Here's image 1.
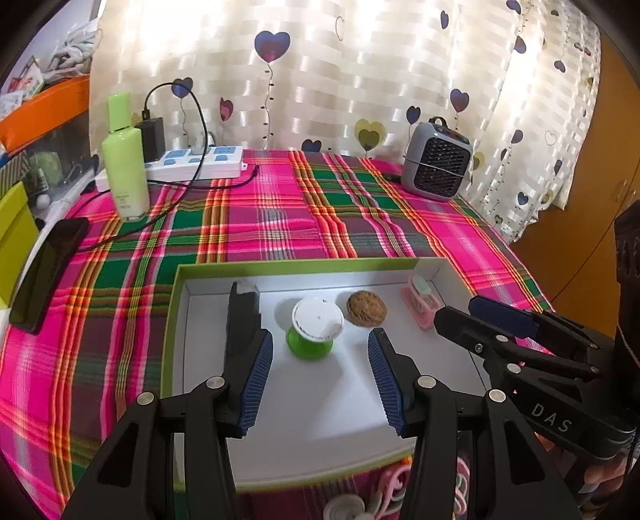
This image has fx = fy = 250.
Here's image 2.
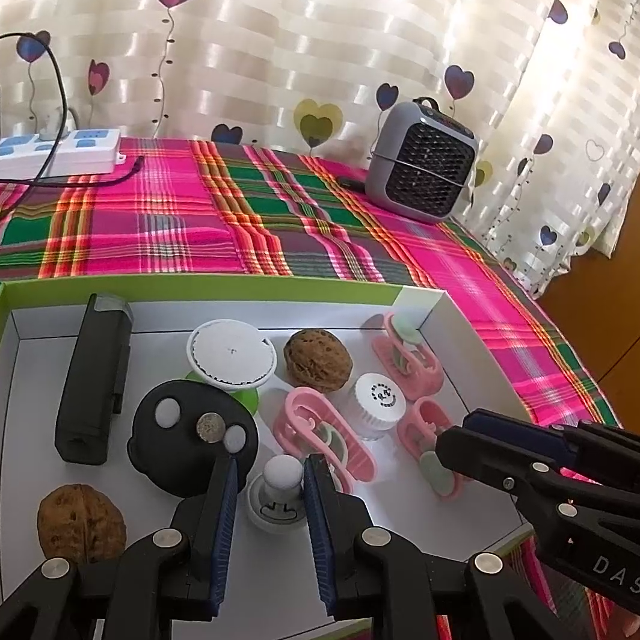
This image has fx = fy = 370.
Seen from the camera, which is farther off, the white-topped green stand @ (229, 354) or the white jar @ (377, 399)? The white jar
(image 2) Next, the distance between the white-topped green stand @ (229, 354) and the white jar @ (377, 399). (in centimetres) 6.9 cm
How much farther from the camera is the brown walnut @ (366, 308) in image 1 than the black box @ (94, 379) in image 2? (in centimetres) 5.8 cm
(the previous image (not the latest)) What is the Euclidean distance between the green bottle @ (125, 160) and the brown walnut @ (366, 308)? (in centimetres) 27.8 cm
